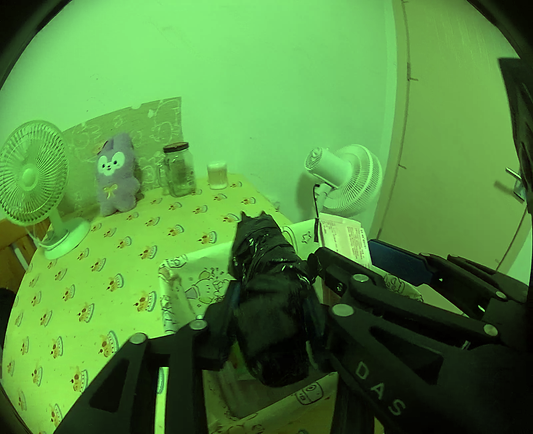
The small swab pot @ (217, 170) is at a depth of 53 cm.
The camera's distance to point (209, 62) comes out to 44 cm.
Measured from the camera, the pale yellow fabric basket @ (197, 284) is 19 cm away.
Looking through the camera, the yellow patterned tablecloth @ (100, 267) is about 29 cm away.
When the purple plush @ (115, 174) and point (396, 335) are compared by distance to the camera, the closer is point (396, 335).
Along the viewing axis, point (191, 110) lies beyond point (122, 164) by 9 cm.
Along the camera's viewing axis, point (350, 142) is 85 cm out.
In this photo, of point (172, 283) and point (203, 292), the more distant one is point (203, 292).
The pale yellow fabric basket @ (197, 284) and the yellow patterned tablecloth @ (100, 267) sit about 26 cm from each other.
